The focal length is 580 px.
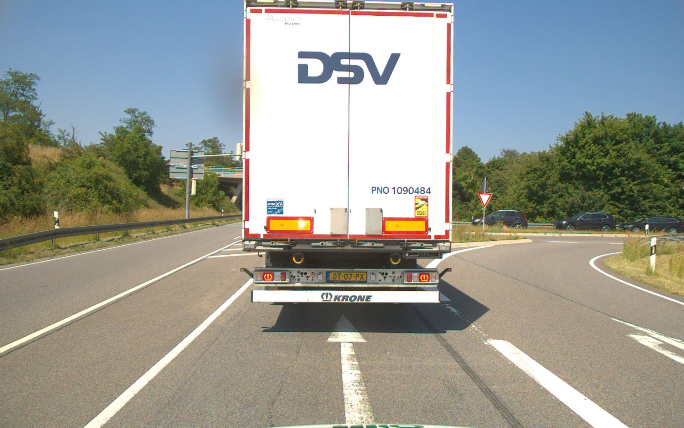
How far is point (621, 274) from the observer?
635 inches

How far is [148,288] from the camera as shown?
10.9 metres

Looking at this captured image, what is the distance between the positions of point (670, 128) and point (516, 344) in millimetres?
56372

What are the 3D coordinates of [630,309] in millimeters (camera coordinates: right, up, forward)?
(4675, -1562, 9518)

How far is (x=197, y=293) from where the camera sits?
10.5 m

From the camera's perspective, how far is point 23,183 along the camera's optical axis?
1080 inches

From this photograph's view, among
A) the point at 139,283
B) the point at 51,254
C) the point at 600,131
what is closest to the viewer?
the point at 139,283

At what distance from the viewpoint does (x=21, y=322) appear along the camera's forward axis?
25.3ft

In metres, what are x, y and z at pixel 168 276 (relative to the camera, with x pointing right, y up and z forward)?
(-4.07, -1.41, 13.04)

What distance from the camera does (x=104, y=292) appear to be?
10.3m

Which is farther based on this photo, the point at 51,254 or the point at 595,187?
the point at 595,187

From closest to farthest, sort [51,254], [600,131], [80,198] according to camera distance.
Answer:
[51,254]
[80,198]
[600,131]

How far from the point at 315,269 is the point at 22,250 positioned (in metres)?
11.5

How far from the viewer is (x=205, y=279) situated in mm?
12435

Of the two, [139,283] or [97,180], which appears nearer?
[139,283]

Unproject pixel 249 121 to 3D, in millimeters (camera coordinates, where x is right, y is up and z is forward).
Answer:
(-1179, 1018, 6903)

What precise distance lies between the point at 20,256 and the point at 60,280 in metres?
5.23

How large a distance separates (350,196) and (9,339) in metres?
4.35

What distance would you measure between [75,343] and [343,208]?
344 centimetres

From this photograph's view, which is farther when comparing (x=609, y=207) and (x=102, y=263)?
(x=609, y=207)

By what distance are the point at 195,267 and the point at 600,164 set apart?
150ft

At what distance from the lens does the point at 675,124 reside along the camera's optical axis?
54.5 m

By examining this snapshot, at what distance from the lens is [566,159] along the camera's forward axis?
175 feet
